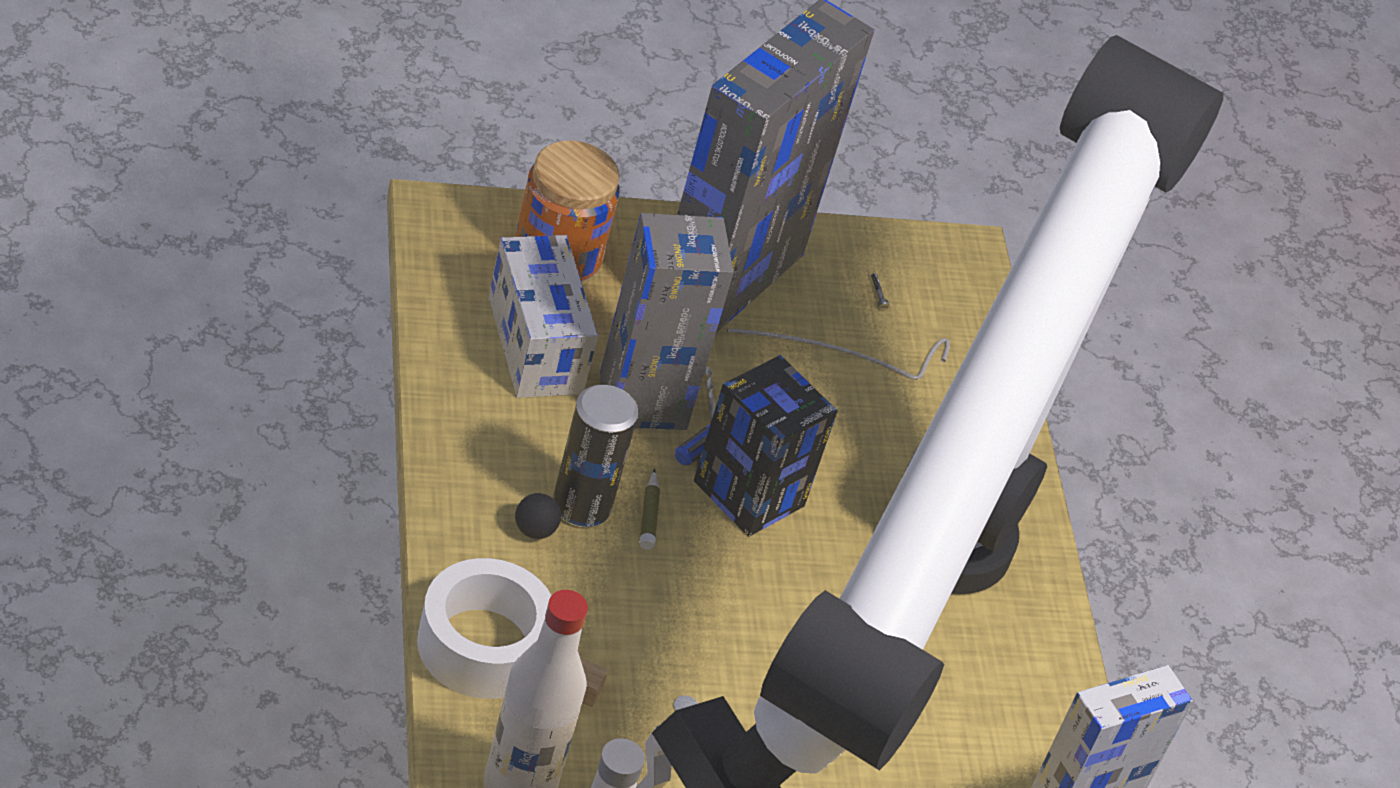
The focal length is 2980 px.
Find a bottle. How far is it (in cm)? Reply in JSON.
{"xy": [541, 702], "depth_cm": 227.2}
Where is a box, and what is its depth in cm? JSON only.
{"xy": [764, 445], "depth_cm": 254.8}
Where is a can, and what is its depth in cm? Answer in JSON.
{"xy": [595, 455], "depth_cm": 251.8}
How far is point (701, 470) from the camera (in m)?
2.636
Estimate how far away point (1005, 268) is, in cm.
292.6
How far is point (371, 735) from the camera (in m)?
3.180
